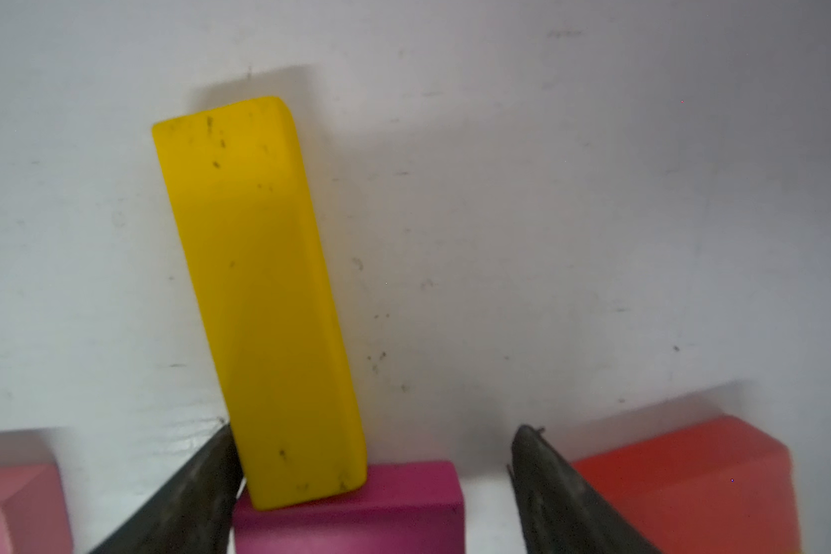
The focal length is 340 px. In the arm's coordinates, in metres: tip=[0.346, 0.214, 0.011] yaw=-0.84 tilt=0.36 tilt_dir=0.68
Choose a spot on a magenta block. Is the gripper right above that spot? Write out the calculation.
Magenta block: pixel (350, 505)
Where the gripper would land: (383, 435)
Error right in the image ~ -0.010 m
Error up in the image ~ -0.010 m
Image right, in the arm's axes = (cos(yaw), sin(yaw)) = (cos(-0.84), sin(-0.84)) = (0.667, -0.745)
Image up, in the arm's axes = (-sin(yaw), cos(yaw)) = (0.745, 0.667)
Move = error right * image right + error up * image up = -0.010 * (0.667, -0.745) + (-0.010) * (0.745, 0.667) = (-0.014, 0.001) m
Goal = tip + move = (0.346, 0.214) + (-0.014, 0.001) = (0.332, 0.215) m
Length of the move = sqrt((-0.014)**2 + 0.001**2) = 0.014 m
Lined up (within 0.02 m)? 0.014 < 0.02, so yes
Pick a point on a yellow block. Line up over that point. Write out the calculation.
Yellow block: pixel (257, 291)
Where the gripper would land: (383, 435)
Error right in the image ~ -0.032 m
Error up in the image ~ 0.044 m
Image right, in the arm's axes = (cos(yaw), sin(yaw)) = (cos(-0.84), sin(-0.84)) = (0.667, -0.745)
Image up, in the arm's axes = (-sin(yaw), cos(yaw)) = (0.745, 0.667)
Move = error right * image right + error up * image up = -0.032 * (0.667, -0.745) + 0.044 * (0.745, 0.667) = (0.011, 0.053) m
Goal = tip + move = (0.346, 0.214) + (0.011, 0.053) = (0.357, 0.267) m
Length of the move = sqrt(0.011**2 + 0.053**2) = 0.054 m
Already lined up (within 0.02 m)? 0.054 >= 0.02, so no
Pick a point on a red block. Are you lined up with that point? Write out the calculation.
Red block: pixel (682, 484)
Where the gripper would land: (383, 435)
Error right in the image ~ 0.076 m
Error up in the image ~ -0.004 m
Image right, in the arm's axes = (cos(yaw), sin(yaw)) = (cos(-0.84), sin(-0.84)) = (0.667, -0.745)
Image up, in the arm's axes = (-sin(yaw), cos(yaw)) = (0.745, 0.667)
Move = error right * image right + error up * image up = 0.076 * (0.667, -0.745) + (-0.004) * (0.745, 0.667) = (0.048, -0.059) m
Goal = tip + move = (0.346, 0.214) + (0.048, -0.059) = (0.394, 0.155) m
Length of the move = sqrt(0.048**2 + (-0.059)**2) = 0.076 m
Lined up (within 0.02 m)? 0.076 >= 0.02, so no
